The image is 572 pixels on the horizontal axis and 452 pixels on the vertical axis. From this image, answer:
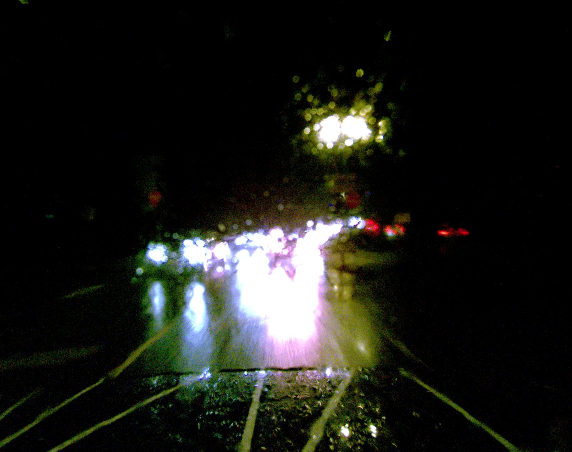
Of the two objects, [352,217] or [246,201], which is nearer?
[352,217]

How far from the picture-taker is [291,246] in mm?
13427

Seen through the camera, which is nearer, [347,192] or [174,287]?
[174,287]

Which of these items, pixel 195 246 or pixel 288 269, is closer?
pixel 195 246

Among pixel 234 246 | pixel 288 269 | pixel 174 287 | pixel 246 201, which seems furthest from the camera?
pixel 246 201

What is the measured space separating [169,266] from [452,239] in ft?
64.1

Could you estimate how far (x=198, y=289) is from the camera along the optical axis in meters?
7.41

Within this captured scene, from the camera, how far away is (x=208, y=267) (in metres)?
9.75

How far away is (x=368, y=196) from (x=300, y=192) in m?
3.25

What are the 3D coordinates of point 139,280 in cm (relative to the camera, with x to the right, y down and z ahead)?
(-494, 184, 860)

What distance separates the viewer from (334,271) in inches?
402

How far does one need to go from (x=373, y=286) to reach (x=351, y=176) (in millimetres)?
5870

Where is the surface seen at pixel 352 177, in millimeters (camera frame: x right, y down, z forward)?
(3213, -2337, 13412)

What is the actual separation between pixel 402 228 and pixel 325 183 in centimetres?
2348

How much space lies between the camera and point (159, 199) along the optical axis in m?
13.6

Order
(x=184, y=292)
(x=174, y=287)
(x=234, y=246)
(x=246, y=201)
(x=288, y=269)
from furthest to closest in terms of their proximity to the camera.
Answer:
(x=246, y=201) → (x=234, y=246) → (x=288, y=269) → (x=174, y=287) → (x=184, y=292)

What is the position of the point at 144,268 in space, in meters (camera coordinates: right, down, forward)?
(-6.07, 1.79, 10.95)

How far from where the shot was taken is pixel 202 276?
30.5ft

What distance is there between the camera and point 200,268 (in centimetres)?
921

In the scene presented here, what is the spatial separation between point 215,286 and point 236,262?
561 centimetres

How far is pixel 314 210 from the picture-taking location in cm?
1360

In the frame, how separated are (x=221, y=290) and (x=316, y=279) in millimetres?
3191

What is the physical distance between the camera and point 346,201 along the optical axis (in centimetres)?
1331
